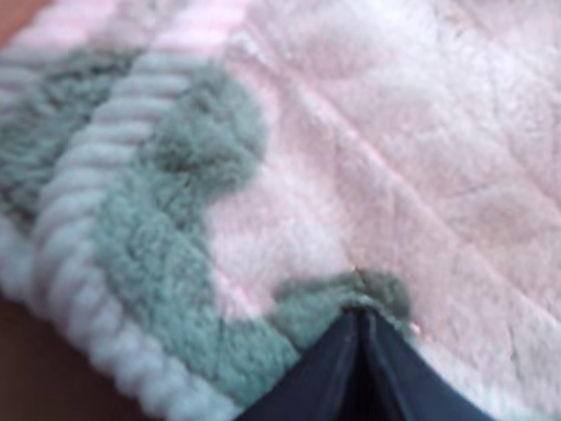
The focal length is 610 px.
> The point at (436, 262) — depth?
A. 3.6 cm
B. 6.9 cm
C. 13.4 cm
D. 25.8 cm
C. 13.4 cm
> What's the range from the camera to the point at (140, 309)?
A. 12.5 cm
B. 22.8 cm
A. 12.5 cm
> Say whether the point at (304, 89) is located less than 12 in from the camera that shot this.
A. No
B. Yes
B. Yes
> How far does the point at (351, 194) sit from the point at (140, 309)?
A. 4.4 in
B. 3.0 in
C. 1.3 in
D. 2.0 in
D. 2.0 in
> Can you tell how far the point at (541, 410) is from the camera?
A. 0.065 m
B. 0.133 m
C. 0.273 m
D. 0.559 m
B. 0.133 m
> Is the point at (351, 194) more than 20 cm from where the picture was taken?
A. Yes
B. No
B. No
